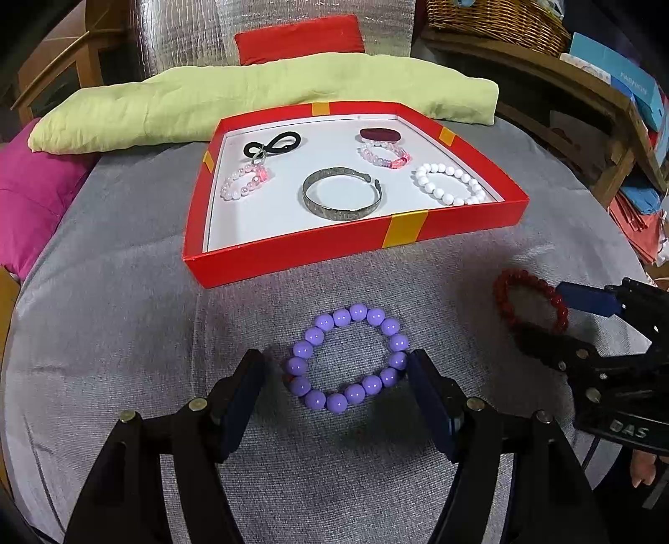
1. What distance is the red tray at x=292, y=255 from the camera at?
Roughly 148 mm from the viewpoint.
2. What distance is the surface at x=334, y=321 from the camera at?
Roughly 133 mm from the viewpoint.
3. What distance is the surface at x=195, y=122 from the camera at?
Roughly 262 mm from the viewpoint.
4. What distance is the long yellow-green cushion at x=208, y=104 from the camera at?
Roughly 255 mm from the viewpoint.
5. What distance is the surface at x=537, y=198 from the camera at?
Roughly 228 mm from the viewpoint.
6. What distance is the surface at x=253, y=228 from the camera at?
Roughly 177 mm from the viewpoint.
